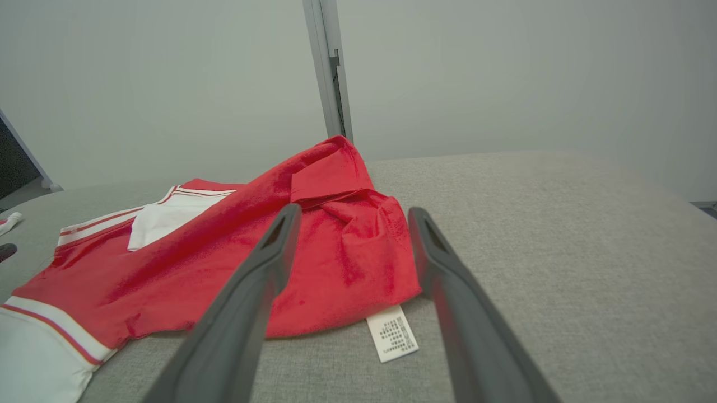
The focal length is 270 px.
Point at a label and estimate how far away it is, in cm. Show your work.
Location: (391, 333)
Edges: (382, 311), (400, 356)
Apparent span = sqrt((400 - 382)^2 + (356 - 311)^2) = 48 px
Physical span: about 2.9 cm
Depth = focal length * physical span / apparent span = 270 * 2.9 / 48 = 16.3 cm
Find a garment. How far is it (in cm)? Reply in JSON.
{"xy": [224, 252], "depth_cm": 25.0}
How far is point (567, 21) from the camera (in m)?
0.51
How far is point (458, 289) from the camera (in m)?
0.07
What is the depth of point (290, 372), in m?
0.17
